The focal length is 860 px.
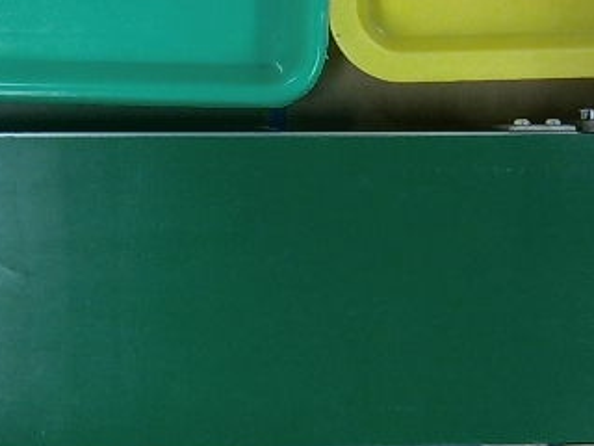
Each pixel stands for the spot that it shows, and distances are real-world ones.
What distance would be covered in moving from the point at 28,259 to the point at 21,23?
12.4 centimetres

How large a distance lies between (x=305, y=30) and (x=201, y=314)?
14.4 centimetres

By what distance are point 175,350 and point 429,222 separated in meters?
0.13

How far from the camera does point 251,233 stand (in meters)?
0.39

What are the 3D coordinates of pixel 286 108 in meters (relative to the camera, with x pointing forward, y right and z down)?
(0.451, -0.005, -0.059)

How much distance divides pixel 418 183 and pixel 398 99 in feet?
0.25

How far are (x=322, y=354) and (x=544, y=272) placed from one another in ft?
0.36

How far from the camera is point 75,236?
1.266 feet

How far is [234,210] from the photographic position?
389mm

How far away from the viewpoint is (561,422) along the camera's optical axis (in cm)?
41.4

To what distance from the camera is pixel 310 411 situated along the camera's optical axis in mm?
403

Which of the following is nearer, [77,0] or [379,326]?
[379,326]

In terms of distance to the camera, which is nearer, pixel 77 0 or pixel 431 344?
pixel 431 344

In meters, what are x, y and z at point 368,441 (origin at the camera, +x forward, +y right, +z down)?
(0.407, 0.034, 0.104)

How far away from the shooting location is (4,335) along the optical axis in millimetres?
390

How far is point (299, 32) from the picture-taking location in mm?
421

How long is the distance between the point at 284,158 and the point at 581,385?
0.18 metres

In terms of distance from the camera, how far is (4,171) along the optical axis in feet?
1.25

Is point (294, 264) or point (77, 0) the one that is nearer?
point (294, 264)

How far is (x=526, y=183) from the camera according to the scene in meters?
0.40

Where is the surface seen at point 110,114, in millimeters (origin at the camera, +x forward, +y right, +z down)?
(441, -94, -55)
